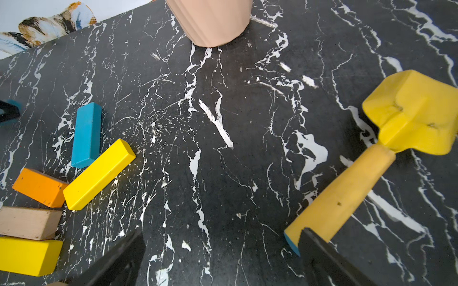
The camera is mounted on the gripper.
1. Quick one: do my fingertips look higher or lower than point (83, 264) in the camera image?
higher
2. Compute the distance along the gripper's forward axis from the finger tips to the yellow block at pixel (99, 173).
0.095 m
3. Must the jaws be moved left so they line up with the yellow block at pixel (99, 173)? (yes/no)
yes
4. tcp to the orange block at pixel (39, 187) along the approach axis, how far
0.099 m
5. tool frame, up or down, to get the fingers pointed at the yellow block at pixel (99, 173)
down
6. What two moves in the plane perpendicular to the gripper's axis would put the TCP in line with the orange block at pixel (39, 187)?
left by 0.241 m, down by 0.052 m
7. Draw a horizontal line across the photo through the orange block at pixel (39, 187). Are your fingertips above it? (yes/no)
no
